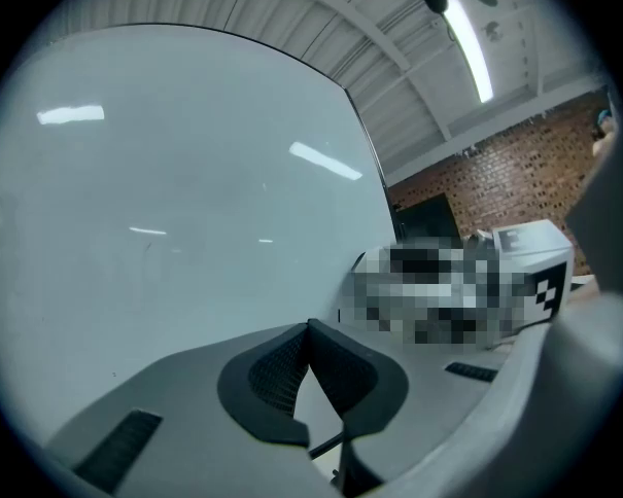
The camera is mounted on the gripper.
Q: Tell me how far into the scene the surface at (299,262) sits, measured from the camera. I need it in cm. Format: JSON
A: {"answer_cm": 16.1}
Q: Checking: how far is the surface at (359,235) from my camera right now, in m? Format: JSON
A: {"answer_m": 0.232}
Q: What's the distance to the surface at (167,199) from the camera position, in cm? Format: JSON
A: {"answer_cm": 9.7}
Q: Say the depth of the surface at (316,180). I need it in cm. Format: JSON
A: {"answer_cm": 20.4}
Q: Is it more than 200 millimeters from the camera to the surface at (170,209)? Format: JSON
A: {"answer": false}
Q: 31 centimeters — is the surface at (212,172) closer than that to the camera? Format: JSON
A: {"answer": true}
